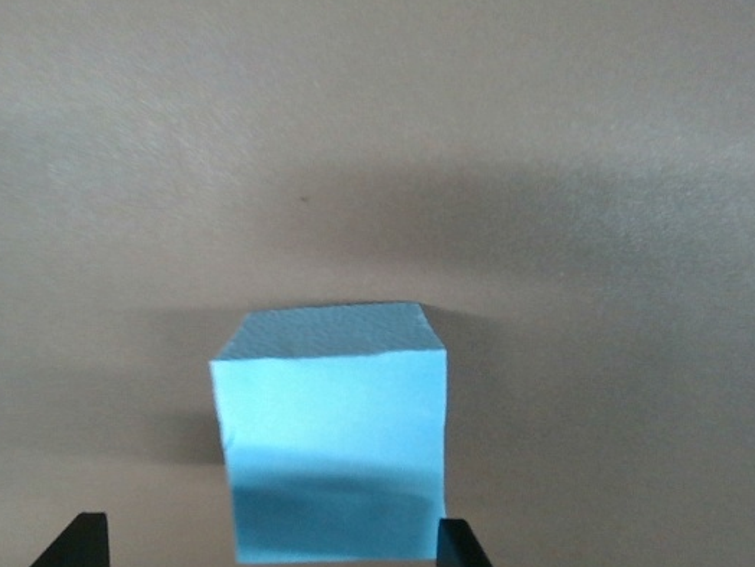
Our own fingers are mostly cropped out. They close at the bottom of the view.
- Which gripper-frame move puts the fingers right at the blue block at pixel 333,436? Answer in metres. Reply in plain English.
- 0.017 m to the right, 0.040 m up and 0.021 m back in the hand's frame.
